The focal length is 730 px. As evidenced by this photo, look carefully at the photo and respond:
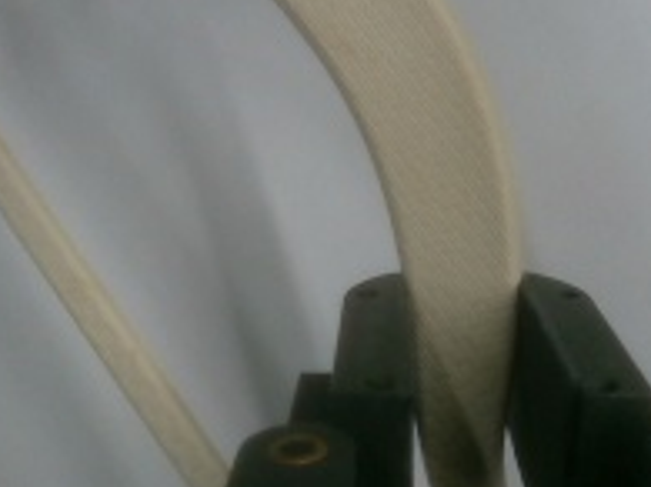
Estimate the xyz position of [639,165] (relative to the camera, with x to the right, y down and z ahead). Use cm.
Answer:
(8.2, -2.0, 18.3)

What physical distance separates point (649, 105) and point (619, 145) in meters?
0.02

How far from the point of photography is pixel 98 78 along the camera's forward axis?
16.1 cm

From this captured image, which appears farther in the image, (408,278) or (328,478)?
(408,278)

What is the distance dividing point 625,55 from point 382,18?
13.0cm

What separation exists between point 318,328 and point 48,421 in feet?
0.18

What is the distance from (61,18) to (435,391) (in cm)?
12.1

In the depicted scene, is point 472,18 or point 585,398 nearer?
point 585,398

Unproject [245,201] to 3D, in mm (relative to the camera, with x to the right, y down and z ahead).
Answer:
(-17, -9, 159)

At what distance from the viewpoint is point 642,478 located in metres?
0.07

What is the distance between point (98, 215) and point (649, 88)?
0.14m

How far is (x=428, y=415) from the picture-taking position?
9.2cm

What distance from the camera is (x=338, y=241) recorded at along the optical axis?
0.524 ft

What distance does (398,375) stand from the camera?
77 millimetres

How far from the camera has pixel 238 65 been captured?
16.9cm

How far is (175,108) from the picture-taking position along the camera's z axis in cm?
16.2

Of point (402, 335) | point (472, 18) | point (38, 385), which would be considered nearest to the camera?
point (402, 335)

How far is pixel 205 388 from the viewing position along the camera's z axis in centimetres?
14.1

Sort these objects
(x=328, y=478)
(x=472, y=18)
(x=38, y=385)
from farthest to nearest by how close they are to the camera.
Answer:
1. (x=472, y=18)
2. (x=38, y=385)
3. (x=328, y=478)

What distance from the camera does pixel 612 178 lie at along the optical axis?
18.0 cm

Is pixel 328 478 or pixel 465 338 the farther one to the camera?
pixel 465 338

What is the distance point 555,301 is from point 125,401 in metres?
0.08

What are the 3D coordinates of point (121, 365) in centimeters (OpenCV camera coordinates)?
(-3.4, 2.1, 12.5)
